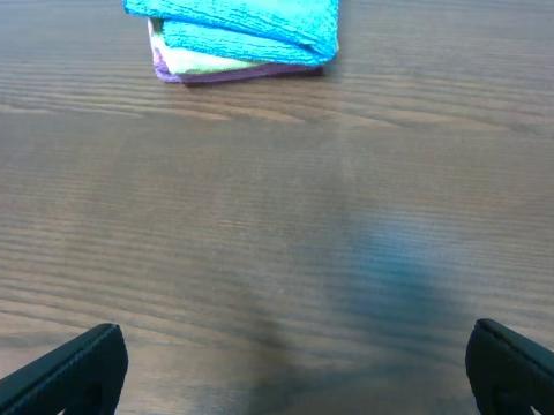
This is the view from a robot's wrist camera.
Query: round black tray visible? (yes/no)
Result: no
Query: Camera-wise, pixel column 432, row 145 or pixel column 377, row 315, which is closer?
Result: pixel column 377, row 315
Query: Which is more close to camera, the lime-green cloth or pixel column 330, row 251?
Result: pixel column 330, row 251
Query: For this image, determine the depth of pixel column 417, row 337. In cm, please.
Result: 19.4 cm
